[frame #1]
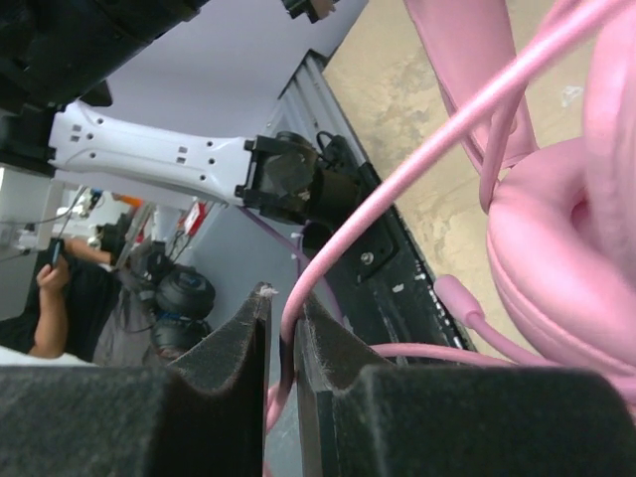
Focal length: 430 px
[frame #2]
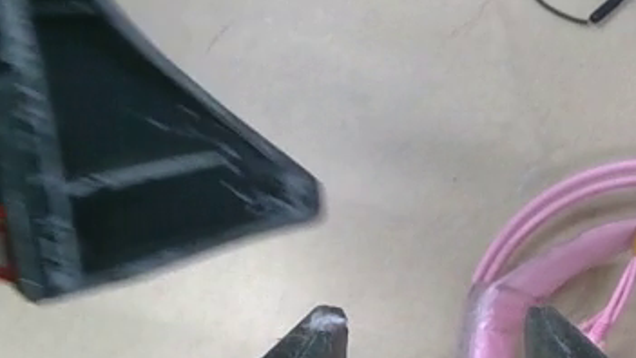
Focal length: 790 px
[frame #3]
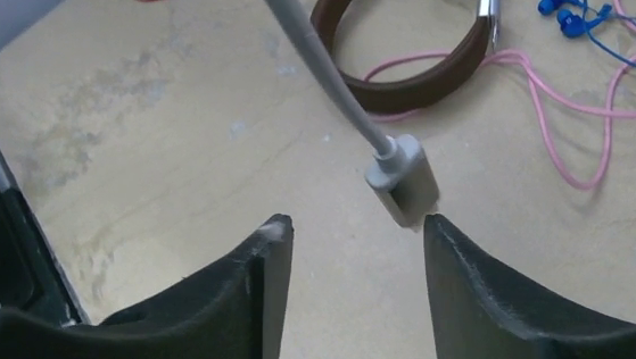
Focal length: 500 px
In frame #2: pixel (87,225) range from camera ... 194 millimeters
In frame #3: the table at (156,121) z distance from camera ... 465 millimeters
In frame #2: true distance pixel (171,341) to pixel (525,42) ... 253 millimeters
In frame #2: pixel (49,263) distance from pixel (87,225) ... 15 millimeters
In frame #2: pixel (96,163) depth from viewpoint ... 196 millimeters
